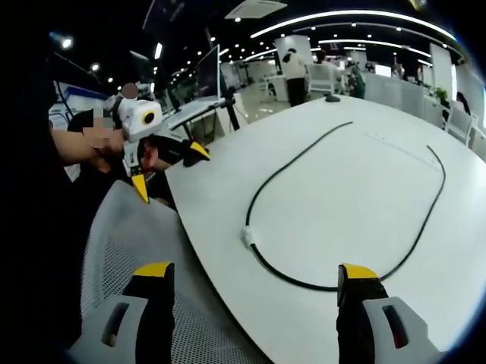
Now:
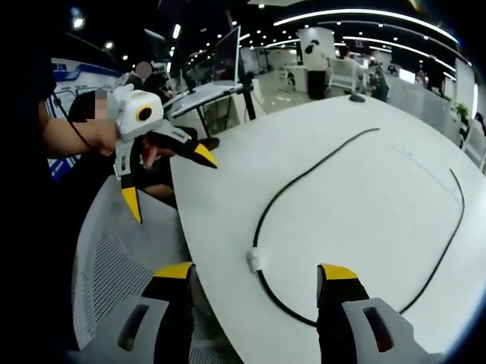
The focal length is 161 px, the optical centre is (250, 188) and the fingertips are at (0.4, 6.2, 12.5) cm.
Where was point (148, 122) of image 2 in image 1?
[151, 125]
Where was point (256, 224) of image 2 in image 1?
[247, 208]
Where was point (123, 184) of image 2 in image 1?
[132, 174]
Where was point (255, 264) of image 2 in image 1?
[249, 239]
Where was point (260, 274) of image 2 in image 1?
[253, 247]
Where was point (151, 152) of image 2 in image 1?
[152, 154]
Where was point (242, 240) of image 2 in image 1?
[235, 221]
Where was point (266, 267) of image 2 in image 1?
[259, 241]
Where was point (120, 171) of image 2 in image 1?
[129, 164]
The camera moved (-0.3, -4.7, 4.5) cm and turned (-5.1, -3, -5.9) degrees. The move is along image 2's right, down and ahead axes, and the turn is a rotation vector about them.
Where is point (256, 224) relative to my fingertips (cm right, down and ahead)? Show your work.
Match in image 1: (247, 208)
Lens distortion: small
With the camera's turn undone = (247, 208) rotated by (5.1, 3, 5.9) degrees = (254, 194)
Disparity in y = 194 − 224 = -30 px
Pixels from centre = 194 − 188 = 6 px
Depth = (focal length × move down − pixels from centre × move ahead) / disparity = (161 × (-4.7) − 6 × 4.5) / (-30) = (-756.7 − 27) / (-30) = -783.7 / (-30) = 26.1 cm
Right of the camera = (x − centre x) × depth / focal length = (256 − 250) × 26.1 / 161 = 1.0 cm
Down from the camera = (y − centre y) × depth / focal length = (224 − 188) × 26.1 / 161 = 5.8 cm
From the fingertips = (right, down, depth) − fingertips = (1.0, 5.8, 26.1) − (0.4, 6.2, 12.5) = (0.6, -0.4, 13.6) cm
Would closing now pinch that exact spot? no
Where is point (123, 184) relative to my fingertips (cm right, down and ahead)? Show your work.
Match in image 1: (132, 174)
Lens distortion: too large to triangulate
Depth by eye ≈ 16.4 cm
Right of the camera ≈ -16.8 cm
Down from the camera ≈ -0.5 cm
From the fingertips = (right, down, depth) − fingertips = (-16.8, -0.5, 16.4) − (0.4, 6.2, 12.5) = (-17.2, -6.7, 3.9) cm
Would closing now pinch that exact spot? no
